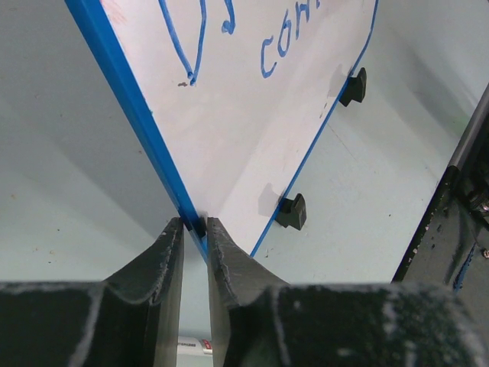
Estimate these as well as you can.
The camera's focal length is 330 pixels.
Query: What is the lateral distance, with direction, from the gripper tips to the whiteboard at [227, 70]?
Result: The sideways correction needed to align the end effector with the whiteboard at [227, 70] is 0.5 in right.
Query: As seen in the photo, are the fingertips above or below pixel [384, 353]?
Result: In the photo, the fingertips are above pixel [384, 353].
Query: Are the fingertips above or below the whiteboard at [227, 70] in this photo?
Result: In the photo, the fingertips are below the whiteboard at [227, 70].
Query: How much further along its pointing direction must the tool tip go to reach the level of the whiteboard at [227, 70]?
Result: The approach-axis offset between the TCP and the whiteboard at [227, 70] is 1.2 in.
